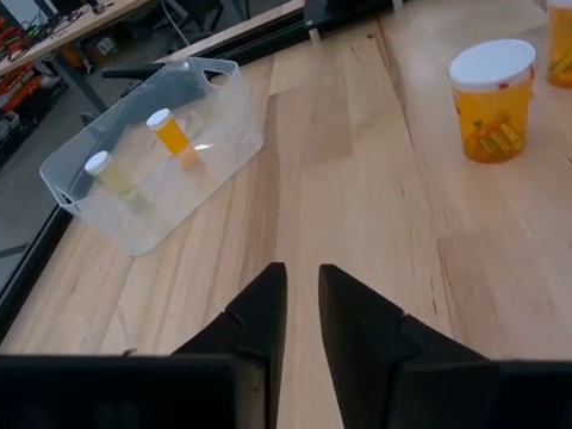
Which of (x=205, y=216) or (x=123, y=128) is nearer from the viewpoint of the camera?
(x=205, y=216)

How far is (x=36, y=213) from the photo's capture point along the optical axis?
256.8 cm

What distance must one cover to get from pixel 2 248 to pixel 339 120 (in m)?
2.81

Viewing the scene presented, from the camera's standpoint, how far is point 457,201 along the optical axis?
261 mm

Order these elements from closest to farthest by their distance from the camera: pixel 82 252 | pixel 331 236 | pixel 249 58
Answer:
pixel 331 236, pixel 82 252, pixel 249 58

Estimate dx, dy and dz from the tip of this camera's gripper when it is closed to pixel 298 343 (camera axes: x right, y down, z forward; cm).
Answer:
(0.1, 5.9, 12.6)

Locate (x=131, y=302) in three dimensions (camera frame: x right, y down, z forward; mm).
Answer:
(-130, 74, 318)

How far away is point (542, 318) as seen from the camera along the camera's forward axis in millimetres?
194

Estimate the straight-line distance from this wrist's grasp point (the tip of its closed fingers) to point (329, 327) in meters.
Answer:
0.02

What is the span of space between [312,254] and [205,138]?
155mm

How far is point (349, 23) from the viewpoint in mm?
513

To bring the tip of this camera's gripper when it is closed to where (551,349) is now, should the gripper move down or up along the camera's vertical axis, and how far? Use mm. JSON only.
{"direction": "down", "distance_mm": 44}

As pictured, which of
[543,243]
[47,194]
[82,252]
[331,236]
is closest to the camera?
[543,243]

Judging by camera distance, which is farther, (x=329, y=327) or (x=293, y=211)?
(x=293, y=211)

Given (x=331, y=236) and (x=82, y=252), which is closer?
(x=331, y=236)

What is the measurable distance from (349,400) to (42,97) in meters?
4.95

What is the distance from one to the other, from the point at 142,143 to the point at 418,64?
1.144 ft

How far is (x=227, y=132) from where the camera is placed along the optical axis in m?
0.37

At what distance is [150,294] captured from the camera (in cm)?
31.5

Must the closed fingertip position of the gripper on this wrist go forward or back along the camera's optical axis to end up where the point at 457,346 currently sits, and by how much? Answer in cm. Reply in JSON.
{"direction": "back", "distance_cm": 4.6}

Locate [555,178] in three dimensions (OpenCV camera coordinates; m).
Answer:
(0.167, -0.023, 0.244)

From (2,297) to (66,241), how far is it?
0.08 m

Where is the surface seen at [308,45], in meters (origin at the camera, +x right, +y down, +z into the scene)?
(0.029, -0.227, 0.522)

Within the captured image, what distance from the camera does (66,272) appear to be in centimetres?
38.6

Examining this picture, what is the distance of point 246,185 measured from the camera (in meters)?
0.36

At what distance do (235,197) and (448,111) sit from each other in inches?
7.77

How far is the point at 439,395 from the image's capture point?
4.6 centimetres
